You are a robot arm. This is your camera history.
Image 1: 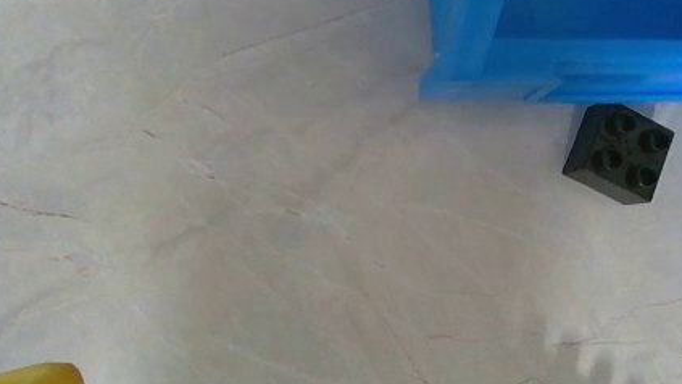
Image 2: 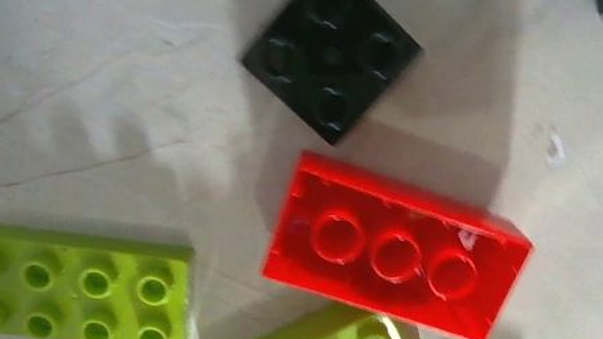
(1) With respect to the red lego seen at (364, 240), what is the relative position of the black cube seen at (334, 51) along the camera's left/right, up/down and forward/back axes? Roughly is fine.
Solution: 0.01 m left, 0.04 m up, 0.02 m back
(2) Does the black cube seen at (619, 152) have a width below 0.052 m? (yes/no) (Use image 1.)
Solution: Yes
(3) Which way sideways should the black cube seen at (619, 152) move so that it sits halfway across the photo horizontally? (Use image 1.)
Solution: Left
